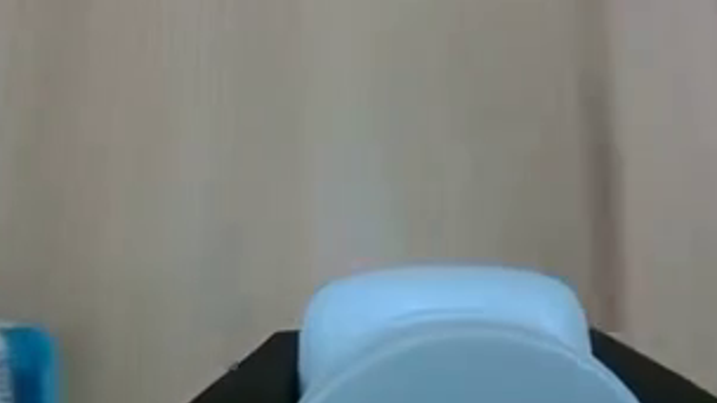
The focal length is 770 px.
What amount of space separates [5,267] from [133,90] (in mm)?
54

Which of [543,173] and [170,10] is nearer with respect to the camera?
[170,10]

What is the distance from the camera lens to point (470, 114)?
32.2 centimetres

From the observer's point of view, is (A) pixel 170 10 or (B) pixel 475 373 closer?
(B) pixel 475 373

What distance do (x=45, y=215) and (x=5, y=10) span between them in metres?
0.054

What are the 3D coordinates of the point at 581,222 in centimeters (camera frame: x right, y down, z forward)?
(9.0, 0.9, 30.8)

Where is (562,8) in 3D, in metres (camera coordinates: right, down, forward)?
(0.085, -0.080, 0.321)

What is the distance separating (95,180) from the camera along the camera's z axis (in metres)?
0.186

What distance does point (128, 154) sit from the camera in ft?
0.607

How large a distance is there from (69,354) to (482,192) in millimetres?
186

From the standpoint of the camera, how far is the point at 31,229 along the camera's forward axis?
187 mm

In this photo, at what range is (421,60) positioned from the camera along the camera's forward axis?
329mm

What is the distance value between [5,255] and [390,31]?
19.7cm

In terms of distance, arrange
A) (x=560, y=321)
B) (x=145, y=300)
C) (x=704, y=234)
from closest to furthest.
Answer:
(x=560, y=321) → (x=145, y=300) → (x=704, y=234)

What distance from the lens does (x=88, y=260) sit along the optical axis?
0.183 metres

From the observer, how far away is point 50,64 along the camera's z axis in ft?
0.629

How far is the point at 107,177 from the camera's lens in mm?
185

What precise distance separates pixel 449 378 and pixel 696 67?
28.2cm

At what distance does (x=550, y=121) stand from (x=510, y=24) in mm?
45

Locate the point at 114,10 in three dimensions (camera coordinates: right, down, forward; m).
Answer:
(-0.060, -0.047, 0.190)

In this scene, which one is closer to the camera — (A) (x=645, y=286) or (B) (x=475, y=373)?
(B) (x=475, y=373)

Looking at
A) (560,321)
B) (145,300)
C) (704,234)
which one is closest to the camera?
(560,321)

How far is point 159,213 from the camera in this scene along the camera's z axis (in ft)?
0.596
